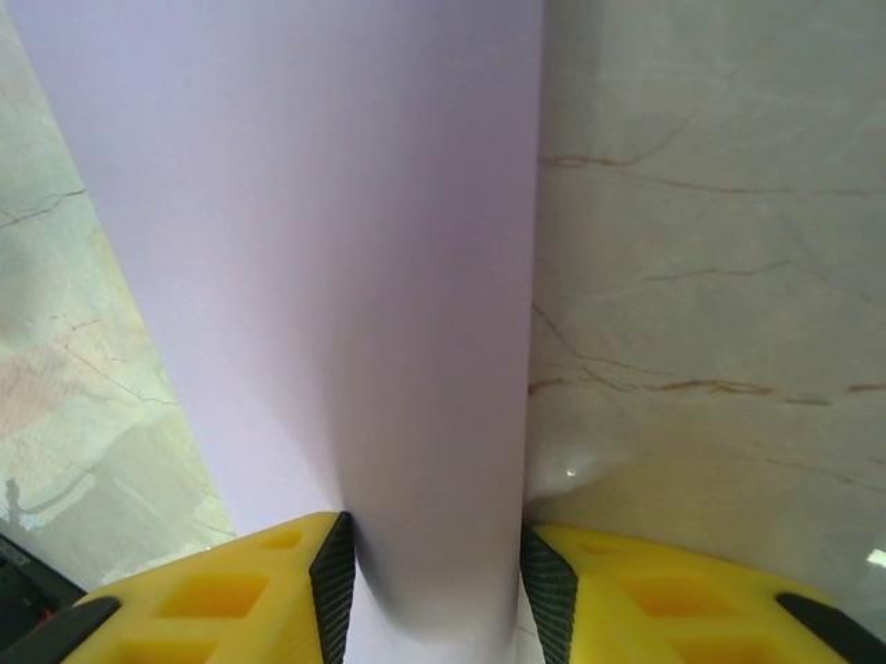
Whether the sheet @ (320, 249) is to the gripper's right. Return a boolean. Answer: false
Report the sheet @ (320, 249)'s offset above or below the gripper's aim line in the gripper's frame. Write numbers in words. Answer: up fifty millimetres
